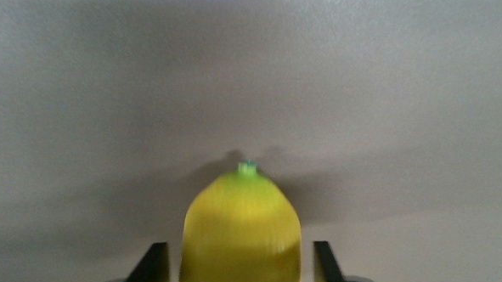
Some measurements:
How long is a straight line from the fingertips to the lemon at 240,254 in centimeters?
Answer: 3.8
